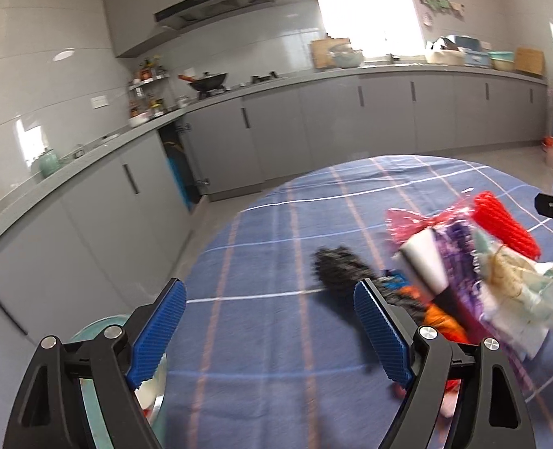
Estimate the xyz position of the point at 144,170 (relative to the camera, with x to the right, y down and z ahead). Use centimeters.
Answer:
(-64.7, -26.1, 110.0)

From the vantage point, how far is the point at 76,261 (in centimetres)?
61.5

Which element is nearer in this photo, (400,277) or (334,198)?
(400,277)

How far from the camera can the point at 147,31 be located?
1376 millimetres

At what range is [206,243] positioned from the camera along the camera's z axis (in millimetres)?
1503

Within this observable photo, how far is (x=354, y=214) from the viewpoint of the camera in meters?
0.35

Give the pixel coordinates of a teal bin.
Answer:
(90,332)

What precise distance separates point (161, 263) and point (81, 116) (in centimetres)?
116.3

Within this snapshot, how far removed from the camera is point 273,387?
0.551 ft

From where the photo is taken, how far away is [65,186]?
598mm

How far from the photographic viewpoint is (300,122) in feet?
5.37

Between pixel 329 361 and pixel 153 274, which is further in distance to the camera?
pixel 153 274

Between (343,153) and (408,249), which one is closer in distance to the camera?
(408,249)

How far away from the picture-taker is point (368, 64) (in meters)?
1.69

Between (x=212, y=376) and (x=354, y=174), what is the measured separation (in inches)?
15.77

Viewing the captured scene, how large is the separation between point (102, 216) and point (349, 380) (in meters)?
0.95

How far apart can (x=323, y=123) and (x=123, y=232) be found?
1421 millimetres

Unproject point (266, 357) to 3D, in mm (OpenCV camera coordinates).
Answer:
(-8, 114, 194)
